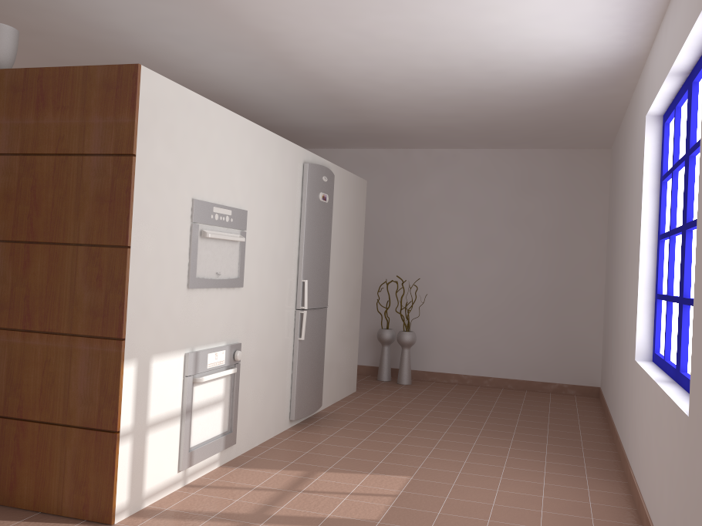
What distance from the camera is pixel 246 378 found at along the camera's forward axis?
13.7ft

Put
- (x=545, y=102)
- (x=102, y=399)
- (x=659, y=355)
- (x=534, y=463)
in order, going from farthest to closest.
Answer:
(x=545, y=102) → (x=534, y=463) → (x=659, y=355) → (x=102, y=399)

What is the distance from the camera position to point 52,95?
10.2ft

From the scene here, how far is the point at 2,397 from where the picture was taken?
3.15 meters

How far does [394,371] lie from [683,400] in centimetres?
490

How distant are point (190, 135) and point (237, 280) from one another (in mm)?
930

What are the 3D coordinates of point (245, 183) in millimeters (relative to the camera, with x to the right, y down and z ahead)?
(-619, -466, 4035)

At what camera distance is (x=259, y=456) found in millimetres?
4141

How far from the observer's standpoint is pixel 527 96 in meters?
5.02

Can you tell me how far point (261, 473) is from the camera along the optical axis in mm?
3808

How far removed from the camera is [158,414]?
10.7 feet

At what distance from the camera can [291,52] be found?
14.1 feet

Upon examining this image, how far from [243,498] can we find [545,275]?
4529 mm

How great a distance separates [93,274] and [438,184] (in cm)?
488

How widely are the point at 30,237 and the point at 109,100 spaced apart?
0.72 meters

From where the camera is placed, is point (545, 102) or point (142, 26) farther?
point (545, 102)

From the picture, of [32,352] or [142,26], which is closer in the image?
[32,352]

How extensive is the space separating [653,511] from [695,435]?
39.9 inches

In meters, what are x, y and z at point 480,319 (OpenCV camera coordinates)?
(1.36, 0.60, 7.18)

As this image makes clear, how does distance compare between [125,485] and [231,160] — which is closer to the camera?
[125,485]

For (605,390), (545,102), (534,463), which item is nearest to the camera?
(534,463)

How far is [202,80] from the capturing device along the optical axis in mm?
5103

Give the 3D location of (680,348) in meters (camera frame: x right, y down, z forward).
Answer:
(1.50, 0.39, 3.09)
